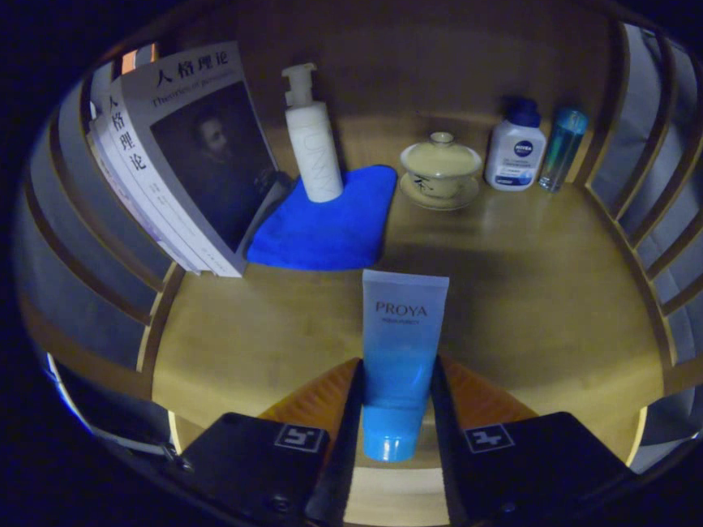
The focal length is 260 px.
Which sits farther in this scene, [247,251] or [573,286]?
[247,251]

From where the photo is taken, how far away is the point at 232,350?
0.659 ft

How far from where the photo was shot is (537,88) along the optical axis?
155 mm

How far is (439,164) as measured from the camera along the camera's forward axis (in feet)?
0.682

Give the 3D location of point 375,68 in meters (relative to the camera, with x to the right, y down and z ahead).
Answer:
(0.009, -0.217, 0.183)

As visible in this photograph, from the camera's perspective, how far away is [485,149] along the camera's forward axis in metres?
0.243

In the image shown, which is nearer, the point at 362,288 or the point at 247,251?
the point at 362,288

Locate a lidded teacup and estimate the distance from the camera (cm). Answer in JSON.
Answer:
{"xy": [441, 169], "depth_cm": 20.7}

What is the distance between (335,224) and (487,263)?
14.6 cm

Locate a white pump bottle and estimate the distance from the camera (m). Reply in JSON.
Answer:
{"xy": [313, 144], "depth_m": 0.234}

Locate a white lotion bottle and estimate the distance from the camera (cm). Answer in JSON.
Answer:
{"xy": [516, 151], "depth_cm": 20.3}

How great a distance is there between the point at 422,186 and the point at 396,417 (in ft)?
0.718

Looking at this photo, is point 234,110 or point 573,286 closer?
point 573,286

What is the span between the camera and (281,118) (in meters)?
0.245

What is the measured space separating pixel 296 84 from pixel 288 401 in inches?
10.82

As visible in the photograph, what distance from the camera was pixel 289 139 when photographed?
0.889ft

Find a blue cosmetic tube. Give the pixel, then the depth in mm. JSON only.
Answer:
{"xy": [400, 351], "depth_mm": 124}

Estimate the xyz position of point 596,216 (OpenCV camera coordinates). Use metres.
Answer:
(0.293, -0.067, 0.207)

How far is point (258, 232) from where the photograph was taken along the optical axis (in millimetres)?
251

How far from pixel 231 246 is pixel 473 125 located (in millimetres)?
292

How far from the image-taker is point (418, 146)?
0.745 ft

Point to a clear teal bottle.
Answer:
(563, 148)

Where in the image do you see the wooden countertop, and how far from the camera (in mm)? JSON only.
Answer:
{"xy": [542, 303], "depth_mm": 169}
